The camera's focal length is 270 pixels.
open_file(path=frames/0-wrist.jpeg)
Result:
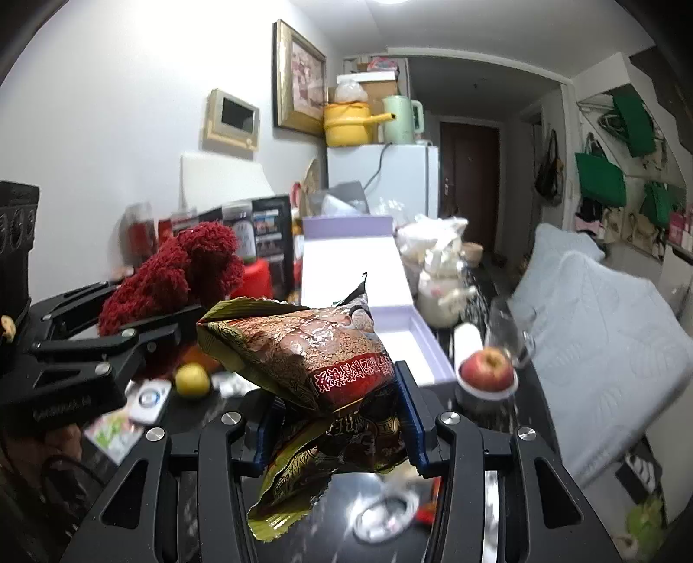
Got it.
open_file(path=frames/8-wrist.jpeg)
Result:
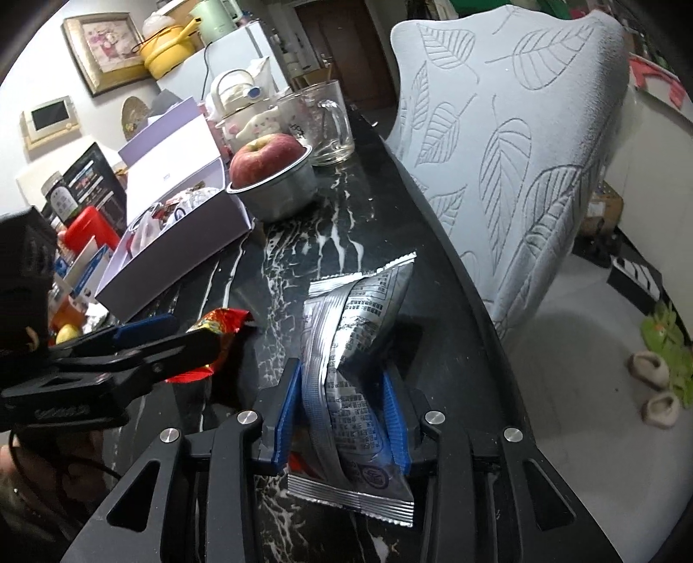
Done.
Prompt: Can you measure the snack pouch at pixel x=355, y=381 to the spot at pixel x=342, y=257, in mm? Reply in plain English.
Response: roughly 120mm

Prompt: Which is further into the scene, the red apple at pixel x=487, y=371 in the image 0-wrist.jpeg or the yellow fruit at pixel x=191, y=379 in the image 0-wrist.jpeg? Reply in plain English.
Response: The yellow fruit sits farther back.

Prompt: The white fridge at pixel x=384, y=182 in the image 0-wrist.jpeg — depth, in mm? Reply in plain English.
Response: Roughly 1094mm.

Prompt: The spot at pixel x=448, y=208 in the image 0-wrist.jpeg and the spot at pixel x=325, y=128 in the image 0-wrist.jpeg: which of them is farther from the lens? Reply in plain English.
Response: The spot at pixel x=448, y=208 in the image 0-wrist.jpeg is the farther one.

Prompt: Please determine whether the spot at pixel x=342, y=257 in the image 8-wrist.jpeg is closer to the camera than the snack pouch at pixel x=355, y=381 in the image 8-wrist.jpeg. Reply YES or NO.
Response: NO

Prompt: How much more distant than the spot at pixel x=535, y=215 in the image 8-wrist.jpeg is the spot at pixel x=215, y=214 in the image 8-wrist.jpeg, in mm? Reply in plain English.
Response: Roughly 56mm.

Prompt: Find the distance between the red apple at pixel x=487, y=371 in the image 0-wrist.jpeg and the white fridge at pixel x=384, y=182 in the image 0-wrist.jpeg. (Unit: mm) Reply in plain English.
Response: I get 994mm.

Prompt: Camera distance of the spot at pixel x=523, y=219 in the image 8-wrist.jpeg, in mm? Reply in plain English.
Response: It's 207mm away.

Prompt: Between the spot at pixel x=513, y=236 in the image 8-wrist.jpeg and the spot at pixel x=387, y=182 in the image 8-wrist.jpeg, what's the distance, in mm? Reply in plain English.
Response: 142mm

